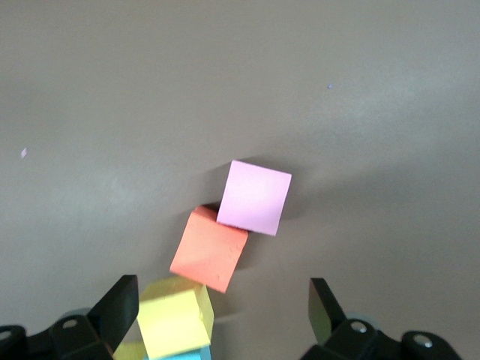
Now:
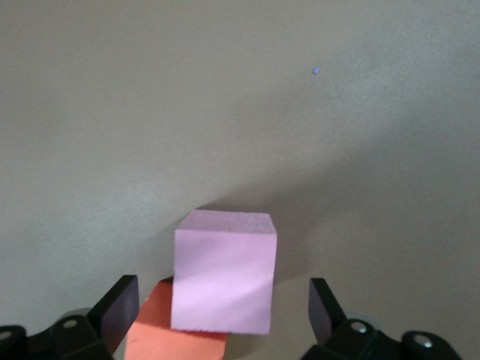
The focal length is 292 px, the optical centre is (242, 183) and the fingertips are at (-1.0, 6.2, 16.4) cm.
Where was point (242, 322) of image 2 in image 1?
[259, 224]
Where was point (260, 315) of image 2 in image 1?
[271, 221]
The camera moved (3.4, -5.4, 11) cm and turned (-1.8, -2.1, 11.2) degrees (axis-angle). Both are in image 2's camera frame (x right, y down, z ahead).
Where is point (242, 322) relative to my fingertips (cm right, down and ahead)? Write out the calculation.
Same point in image 1: (259, 224)
Lens distortion: small
Corrected for the turn = (259, 224) rotated by (1.8, 2.1, -11.2) degrees = (276, 210)
Parallax in y = 210 - 322 = -112 px
Pixels from centre = 210 - 183 = 27 px
Depth = (focal length * move down - pixels from centre * move ahead) / parallax = (292 * (-5.4) - 27 * 11) / (-112) = (-1576.8 - 297) / (-112) = -1873.8 / (-112) = 16.7 cm
Right of the camera = (x - centre x) * depth / focal length = (242 - 242) * 16.7 / 292 = 0.0 cm
Down from the camera = (y - centre y) * depth / focal length = (322 - 183) * 16.7 / 292 = 7.9 cm
From the fingertips = (right, down, depth) - fingertips = (0.0, 7.9, 16.7) - (-1.0, 6.2, 16.4) = (1.0, 1.7, 0.3) cm
Would closing now pinch that exact spot? no
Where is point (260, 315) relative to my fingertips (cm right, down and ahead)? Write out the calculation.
Same point in image 1: (271, 221)
Lens distortion: small
Corrected for the turn = (271, 221) rotated by (1.8, 2.1, -11.2) degrees = (288, 205)
Parallax in y = 205 - 315 = -110 px
Pixels from centre = 205 - 183 = 22 px
Depth = (focal length * move down - pixels from centre * move ahead) / parallax = (292 * (-5.4) - 22 * 11) / (-110) = (-1576.8 - 242) / (-110) = -1818.8 / (-110) = 16.5 cm
Right of the camera = (x - centre x) * depth / focal length = (260 - 242) * 16.5 / 292 = 1.0 cm
Down from the camera = (y - centre y) * depth / focal length = (315 - 183) * 16.5 / 292 = 7.5 cm
From the fingertips = (right, down, depth) - fingertips = (1.0, 7.5, 16.5) - (-1.0, 6.2, 16.4) = (2.0, 1.3, 0.1) cm
Would closing now pinch that exact spot? maybe
